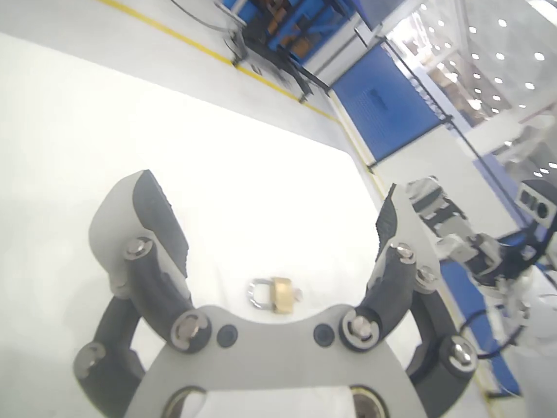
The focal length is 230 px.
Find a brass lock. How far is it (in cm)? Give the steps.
Location: (284, 295)
Edges: (273, 311), (276, 277)
Size in pixels = sqrt((276 - 273)**2 + (311 - 277)**2) = 34 px
Actual size ~ 4.4 cm
Distance = focal length * actual size / size in pixels = 230 * 4.4 / 34 = 29.8 cm
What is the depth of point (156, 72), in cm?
131.8
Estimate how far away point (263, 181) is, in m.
0.438
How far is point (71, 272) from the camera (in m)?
0.188
